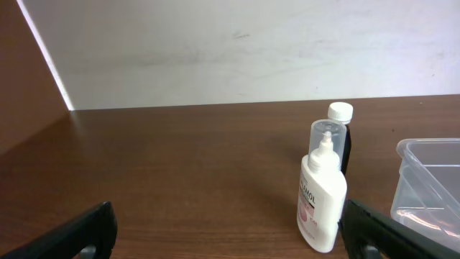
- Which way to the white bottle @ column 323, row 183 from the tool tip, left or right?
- right
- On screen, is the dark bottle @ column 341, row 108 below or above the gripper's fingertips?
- above
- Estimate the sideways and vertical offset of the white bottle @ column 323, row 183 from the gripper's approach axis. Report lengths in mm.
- right: 87 millimetres, down: 67 millimetres
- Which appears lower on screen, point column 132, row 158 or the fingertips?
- the fingertips
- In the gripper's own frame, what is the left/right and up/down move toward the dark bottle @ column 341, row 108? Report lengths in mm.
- right: 145 millimetres, down: 37 millimetres
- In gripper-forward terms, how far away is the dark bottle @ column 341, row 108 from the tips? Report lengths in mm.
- roughly 215 millimetres
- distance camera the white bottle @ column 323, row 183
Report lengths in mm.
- roughly 216 millimetres
